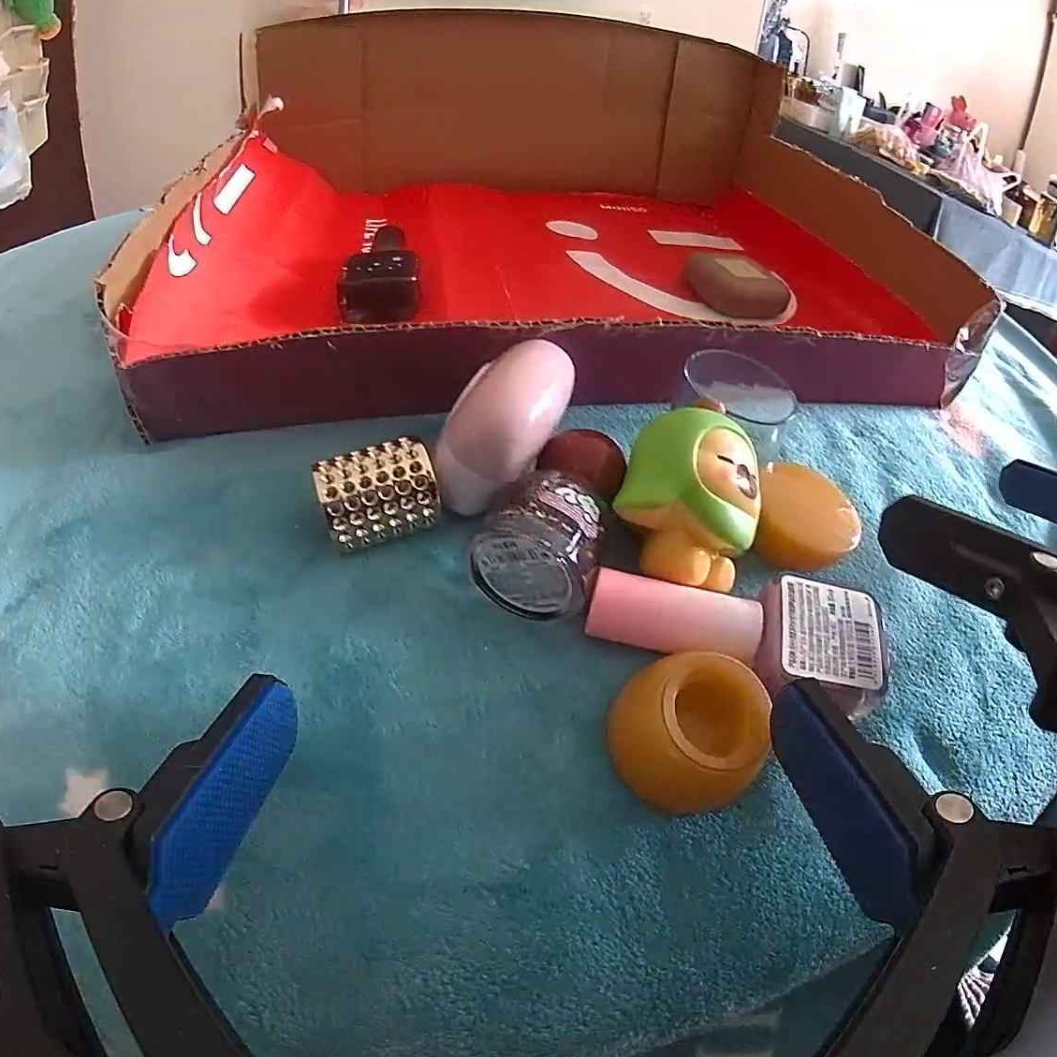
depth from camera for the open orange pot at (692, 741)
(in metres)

Roughly 0.112 m

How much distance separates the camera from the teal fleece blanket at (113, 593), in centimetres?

Roughly 13.1 cm

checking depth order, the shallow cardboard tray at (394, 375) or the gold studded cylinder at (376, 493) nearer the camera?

The gold studded cylinder

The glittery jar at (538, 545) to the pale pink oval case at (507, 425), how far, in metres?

Roughly 0.031 m

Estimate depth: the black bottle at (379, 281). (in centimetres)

Roughly 21.2 cm

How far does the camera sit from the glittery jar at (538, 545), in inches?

Roughly 5.1 in

